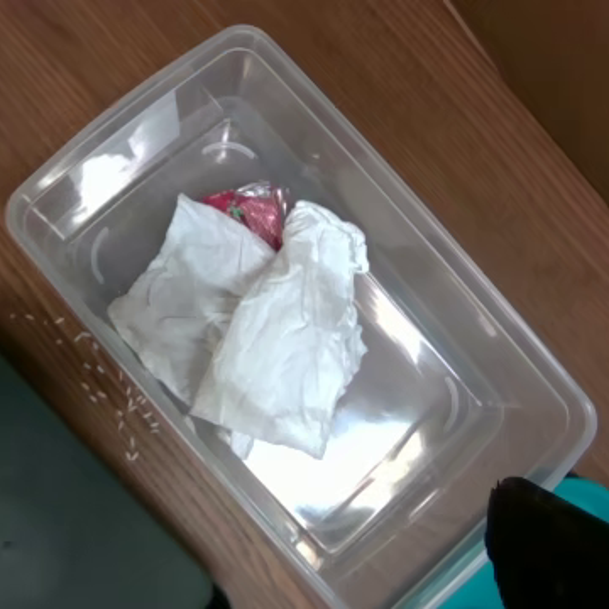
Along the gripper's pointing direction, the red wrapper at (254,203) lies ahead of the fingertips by 30.9 centimeters.
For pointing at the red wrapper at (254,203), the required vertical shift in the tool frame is down.
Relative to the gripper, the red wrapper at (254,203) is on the right.
